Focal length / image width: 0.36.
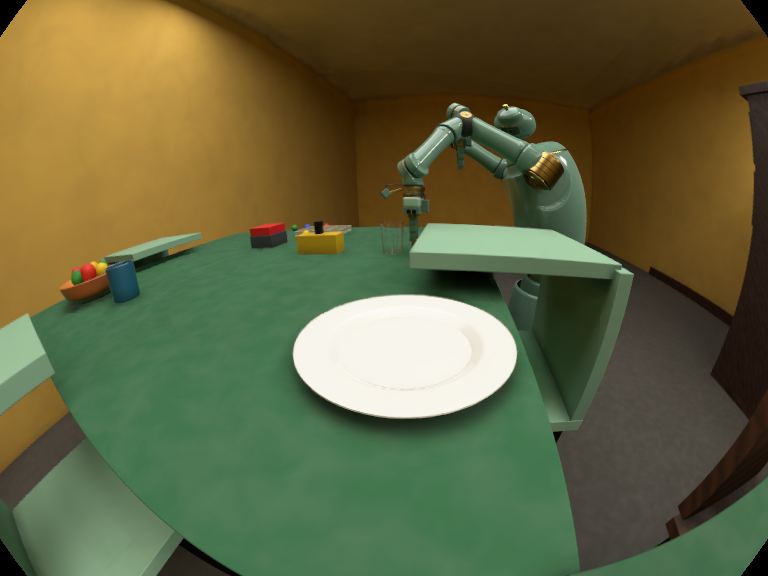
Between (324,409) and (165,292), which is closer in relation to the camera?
(324,409)

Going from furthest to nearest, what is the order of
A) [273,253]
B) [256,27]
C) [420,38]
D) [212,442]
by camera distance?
[420,38] > [256,27] > [273,253] > [212,442]

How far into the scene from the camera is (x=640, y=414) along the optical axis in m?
0.843

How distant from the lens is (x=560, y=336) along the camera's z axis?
614mm

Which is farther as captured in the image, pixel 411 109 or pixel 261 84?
pixel 411 109

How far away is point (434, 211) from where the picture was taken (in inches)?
227.21

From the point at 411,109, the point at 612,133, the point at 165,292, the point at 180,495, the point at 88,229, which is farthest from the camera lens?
the point at 411,109

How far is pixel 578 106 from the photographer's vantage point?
13.234 ft

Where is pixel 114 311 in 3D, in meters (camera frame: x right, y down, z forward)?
(-0.650, 0.057, 0.439)

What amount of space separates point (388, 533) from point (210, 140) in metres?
2.837

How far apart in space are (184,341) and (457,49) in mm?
4449

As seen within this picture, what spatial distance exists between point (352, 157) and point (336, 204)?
142.2cm

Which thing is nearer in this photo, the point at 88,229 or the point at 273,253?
the point at 273,253

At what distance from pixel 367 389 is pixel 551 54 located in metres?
4.629

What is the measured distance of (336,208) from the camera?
494.0 centimetres

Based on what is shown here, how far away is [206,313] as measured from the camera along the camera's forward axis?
0.433 meters

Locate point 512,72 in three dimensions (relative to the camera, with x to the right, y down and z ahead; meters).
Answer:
(2.144, -3.595, 3.270)

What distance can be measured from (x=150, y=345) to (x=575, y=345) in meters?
0.832

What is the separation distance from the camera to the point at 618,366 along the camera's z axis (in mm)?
1221

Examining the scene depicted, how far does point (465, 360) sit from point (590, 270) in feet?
1.018

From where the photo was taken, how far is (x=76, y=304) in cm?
48.3

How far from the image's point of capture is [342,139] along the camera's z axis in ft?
16.055

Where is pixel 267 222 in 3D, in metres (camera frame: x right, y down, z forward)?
(-1.369, -0.770, 2.992)
